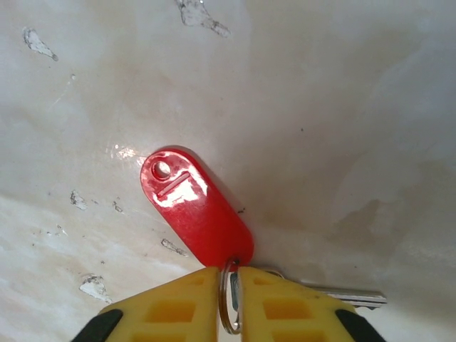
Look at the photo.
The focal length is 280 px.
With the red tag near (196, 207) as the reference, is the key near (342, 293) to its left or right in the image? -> right
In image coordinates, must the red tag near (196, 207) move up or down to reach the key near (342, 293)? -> down
